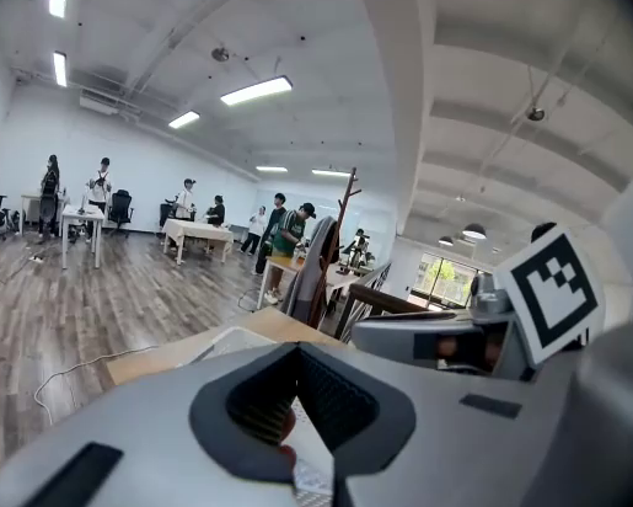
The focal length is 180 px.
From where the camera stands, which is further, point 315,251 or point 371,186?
point 371,186

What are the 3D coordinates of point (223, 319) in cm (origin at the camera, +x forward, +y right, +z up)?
(191.5, -107.5, -77.4)

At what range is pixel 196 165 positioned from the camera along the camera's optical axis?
4.40 metres

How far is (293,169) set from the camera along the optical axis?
5.61m

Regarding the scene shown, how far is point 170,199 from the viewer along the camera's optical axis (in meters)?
4.08

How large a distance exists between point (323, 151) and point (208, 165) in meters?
3.46

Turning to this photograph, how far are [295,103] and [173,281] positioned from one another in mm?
3829

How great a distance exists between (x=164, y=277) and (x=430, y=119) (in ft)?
16.60

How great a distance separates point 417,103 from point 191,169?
18.455ft

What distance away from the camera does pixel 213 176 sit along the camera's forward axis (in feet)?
16.15

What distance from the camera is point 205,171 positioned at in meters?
4.70

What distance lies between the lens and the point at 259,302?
2311 millimetres

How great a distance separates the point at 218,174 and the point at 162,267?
3.78 meters

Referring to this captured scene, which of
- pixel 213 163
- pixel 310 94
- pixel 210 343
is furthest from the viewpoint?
pixel 213 163

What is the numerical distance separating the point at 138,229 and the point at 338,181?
5731 millimetres

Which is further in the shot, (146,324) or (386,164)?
(386,164)

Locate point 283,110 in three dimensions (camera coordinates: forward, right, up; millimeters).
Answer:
(3248, -628, 2998)

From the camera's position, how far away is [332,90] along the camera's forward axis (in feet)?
8.26

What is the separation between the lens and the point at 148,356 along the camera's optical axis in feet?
1.19

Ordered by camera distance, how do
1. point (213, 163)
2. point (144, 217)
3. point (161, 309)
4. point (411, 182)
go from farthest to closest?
1. point (213, 163)
2. point (144, 217)
3. point (411, 182)
4. point (161, 309)

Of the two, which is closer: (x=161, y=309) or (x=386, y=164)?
(x=161, y=309)

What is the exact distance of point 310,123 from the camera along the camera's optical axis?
365.3 cm

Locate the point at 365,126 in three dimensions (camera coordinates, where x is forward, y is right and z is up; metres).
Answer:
(3.374, 1.064, 2.623)
